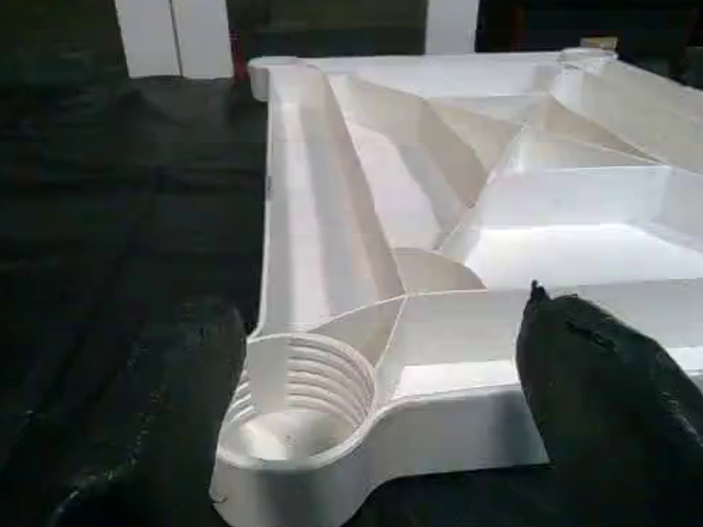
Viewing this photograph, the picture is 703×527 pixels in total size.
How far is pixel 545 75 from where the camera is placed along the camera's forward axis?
53.5 cm

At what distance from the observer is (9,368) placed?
0.24 metres

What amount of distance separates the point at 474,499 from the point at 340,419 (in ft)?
0.15

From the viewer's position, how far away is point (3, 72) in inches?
26.19

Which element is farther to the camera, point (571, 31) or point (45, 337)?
point (571, 31)

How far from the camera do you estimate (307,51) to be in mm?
685

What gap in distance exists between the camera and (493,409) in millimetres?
178

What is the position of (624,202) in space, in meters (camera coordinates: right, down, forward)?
(0.143, -0.032, 0.327)

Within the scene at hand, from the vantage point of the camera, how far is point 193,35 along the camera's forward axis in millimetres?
647

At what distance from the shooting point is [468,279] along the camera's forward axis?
22.4 centimetres

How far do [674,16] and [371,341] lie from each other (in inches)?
27.20

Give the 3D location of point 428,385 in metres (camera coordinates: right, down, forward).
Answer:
(0.027, 0.044, 0.223)

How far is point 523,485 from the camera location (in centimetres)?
18.8

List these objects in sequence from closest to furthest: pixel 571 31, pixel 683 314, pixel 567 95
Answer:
pixel 683 314 → pixel 567 95 → pixel 571 31

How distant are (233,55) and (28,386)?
511 mm

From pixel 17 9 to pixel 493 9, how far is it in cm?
51.3

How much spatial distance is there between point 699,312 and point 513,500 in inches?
4.09

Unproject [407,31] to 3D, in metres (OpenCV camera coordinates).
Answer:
(0.061, -0.257, 0.678)

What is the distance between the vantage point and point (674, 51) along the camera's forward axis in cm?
72.8

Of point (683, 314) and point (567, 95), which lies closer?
point (683, 314)

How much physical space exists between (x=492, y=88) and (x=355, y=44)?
0.21 meters

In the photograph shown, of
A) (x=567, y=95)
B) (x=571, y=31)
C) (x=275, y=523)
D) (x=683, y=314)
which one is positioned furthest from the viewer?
(x=571, y=31)

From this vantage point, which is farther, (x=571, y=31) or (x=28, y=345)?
(x=571, y=31)
